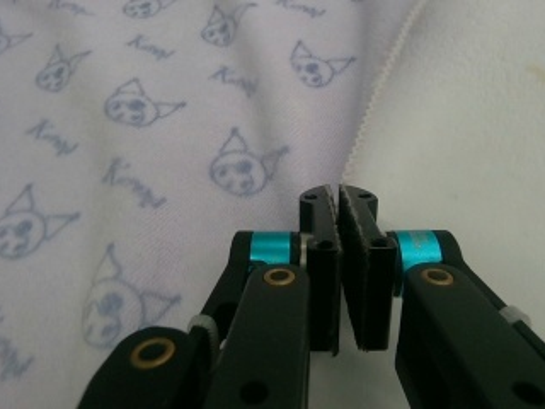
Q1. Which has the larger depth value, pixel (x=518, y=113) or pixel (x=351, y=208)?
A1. pixel (x=518, y=113)

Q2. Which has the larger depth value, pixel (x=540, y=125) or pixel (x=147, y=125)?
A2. pixel (x=147, y=125)

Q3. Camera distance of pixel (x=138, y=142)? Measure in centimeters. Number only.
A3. 14.9

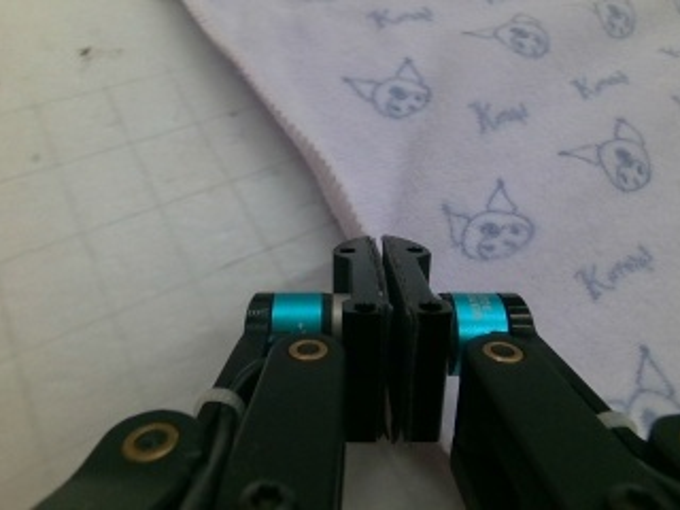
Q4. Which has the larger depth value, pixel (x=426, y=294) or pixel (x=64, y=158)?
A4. pixel (x=64, y=158)

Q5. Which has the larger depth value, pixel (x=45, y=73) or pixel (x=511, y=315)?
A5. pixel (x=45, y=73)

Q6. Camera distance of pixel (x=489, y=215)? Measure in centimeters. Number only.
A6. 13.7

